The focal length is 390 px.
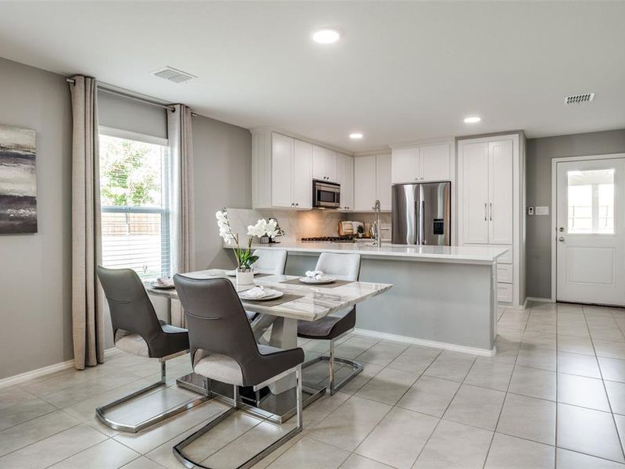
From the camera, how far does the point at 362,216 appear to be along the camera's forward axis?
7.14 meters

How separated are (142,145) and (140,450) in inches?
112

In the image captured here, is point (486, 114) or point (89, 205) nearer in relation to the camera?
point (89, 205)

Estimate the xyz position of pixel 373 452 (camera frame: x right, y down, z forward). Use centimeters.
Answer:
(31, 111, 198)

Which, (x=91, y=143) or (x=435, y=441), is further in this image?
(x=91, y=143)

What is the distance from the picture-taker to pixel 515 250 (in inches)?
203

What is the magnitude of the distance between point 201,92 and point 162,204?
47.9 inches

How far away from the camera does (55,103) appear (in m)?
3.18

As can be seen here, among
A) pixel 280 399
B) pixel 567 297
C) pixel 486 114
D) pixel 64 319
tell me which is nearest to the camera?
pixel 280 399

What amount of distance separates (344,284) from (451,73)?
1939 mm

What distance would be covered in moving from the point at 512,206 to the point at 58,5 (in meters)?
5.11

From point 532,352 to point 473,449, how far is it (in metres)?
1.88

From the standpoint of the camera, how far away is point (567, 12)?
87.4 inches

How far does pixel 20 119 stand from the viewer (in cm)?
297

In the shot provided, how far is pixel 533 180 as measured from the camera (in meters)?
5.72

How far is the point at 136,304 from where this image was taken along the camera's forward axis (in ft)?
7.41

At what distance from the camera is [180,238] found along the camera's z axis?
13.3 ft

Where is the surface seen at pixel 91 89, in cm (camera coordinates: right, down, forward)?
(-185, -121, 326)

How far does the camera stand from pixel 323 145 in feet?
19.5

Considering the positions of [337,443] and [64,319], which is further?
[64,319]

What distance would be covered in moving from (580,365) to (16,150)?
4691 millimetres

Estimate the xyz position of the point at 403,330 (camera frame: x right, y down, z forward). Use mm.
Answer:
(896, 940, 3813)

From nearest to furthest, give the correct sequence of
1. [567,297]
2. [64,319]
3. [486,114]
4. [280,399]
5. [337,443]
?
[337,443] < [280,399] < [64,319] < [486,114] < [567,297]
